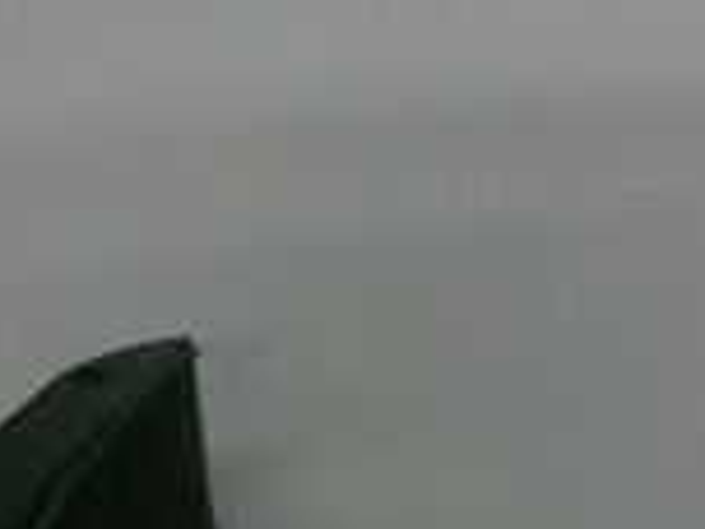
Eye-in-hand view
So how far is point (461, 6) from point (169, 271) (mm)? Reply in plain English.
The distance separating point (461, 6) and point (169, 271) is roughly 54 millimeters.
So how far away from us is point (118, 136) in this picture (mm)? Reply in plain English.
The camera depth at point (118, 136) is 124 millimeters.
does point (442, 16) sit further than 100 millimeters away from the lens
yes
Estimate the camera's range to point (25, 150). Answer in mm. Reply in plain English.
Relative to the camera, point (25, 150) sits at a depth of 127 millimeters.
